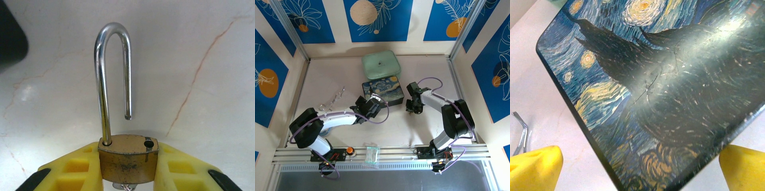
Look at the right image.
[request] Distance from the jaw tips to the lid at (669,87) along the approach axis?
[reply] 9 millimeters
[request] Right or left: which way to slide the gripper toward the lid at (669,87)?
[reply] Right
